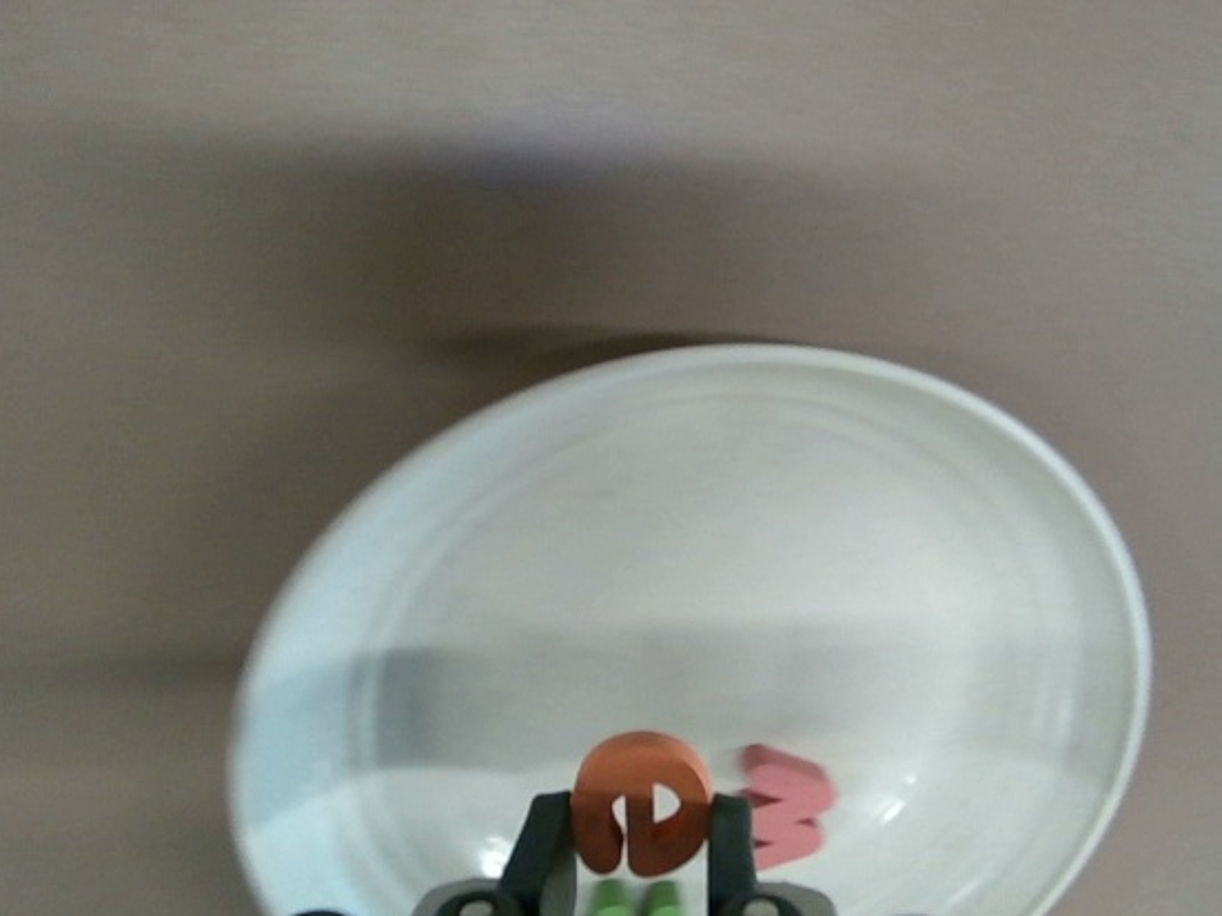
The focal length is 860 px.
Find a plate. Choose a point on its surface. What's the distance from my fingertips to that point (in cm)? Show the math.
Where the fingertips would meet: at (645, 848), depth: about 16.4 cm
Plate: at (808, 553), depth: about 19.3 cm
Forward = object depth - fingertip depth = 19.3 - 16.4 = 2.9 cm
Right of the fingertips: about 3.5 cm
Down from the fingertips: about -5.6 cm
Total distance = sqrt(forward^2 + right^2 + down^2) = sqrt(2.9^2 + 3.5^2 + (-5.6)^2) = 7.2 cm
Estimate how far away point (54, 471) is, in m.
0.161
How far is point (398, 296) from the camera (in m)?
0.159
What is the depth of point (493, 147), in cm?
15.2
